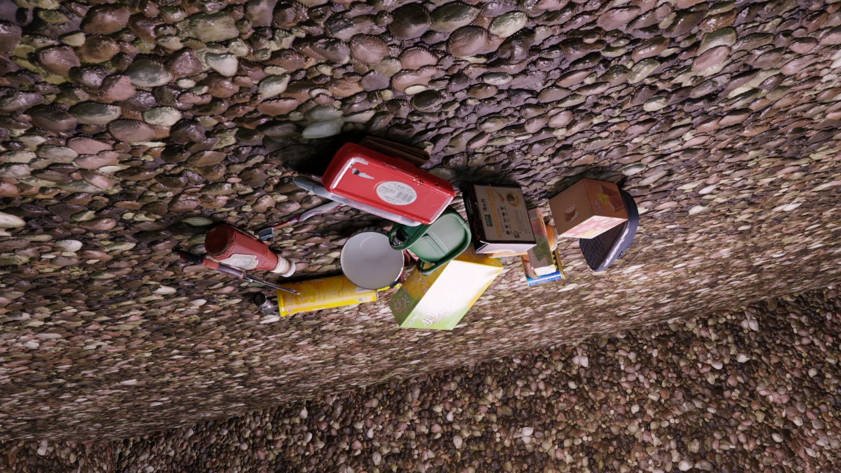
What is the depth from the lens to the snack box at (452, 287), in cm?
127.6
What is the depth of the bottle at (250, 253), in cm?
104.5
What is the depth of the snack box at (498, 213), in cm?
101.7
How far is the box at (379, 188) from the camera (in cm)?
86.5
